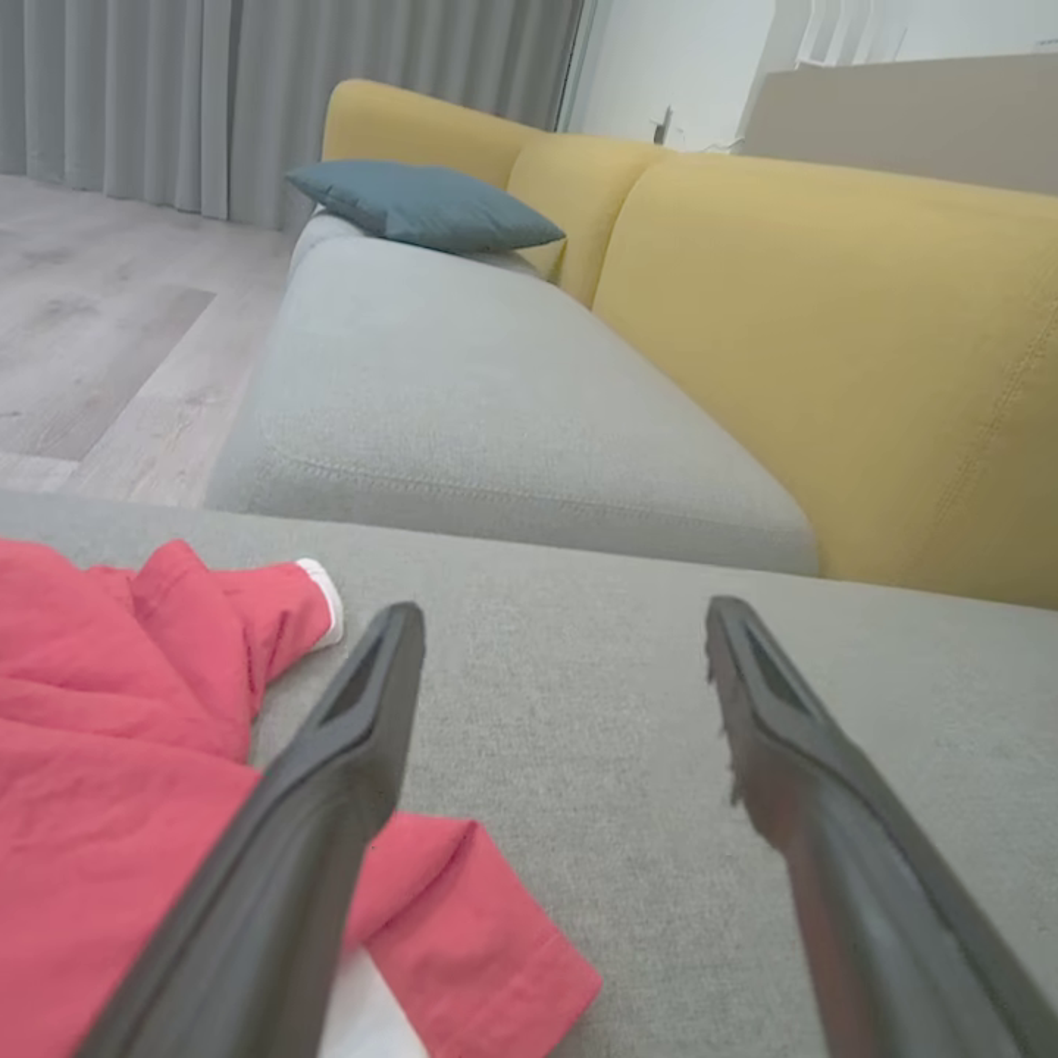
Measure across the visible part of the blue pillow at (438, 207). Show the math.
Real size: about 64.8 cm
Endpoints: (288, 176), (562, 234)
Apparent size = sqrt((562 - 288)^2 + (234 - 176)^2) = 280 px
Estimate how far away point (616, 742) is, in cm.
28.1
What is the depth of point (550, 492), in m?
0.606
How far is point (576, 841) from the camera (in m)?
0.237
